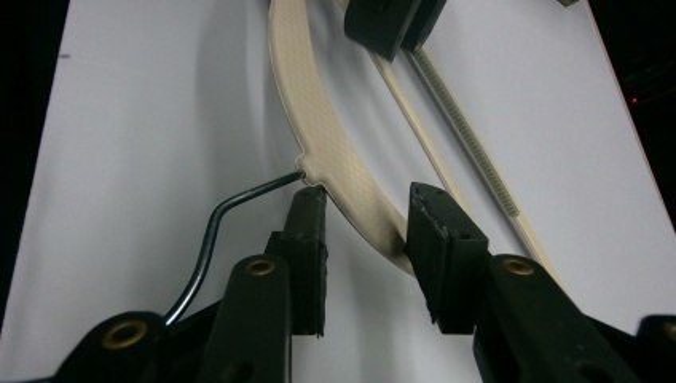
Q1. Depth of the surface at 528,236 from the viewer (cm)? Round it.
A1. Approximately 20 cm

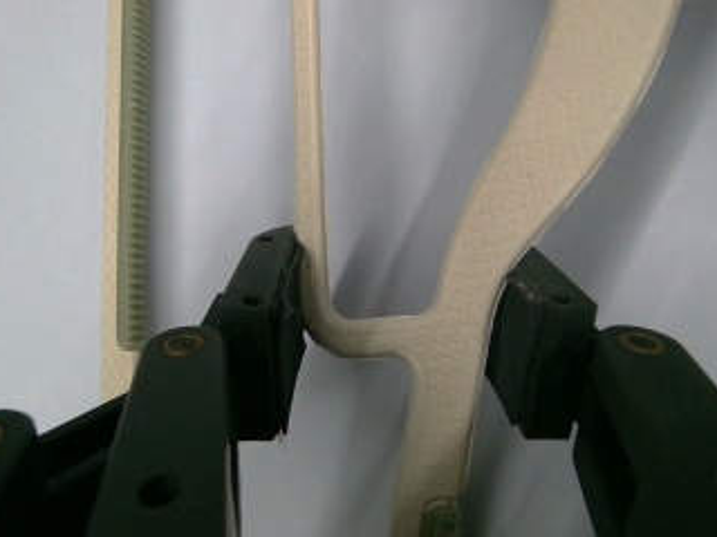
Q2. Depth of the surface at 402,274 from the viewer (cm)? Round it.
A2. Approximately 12 cm

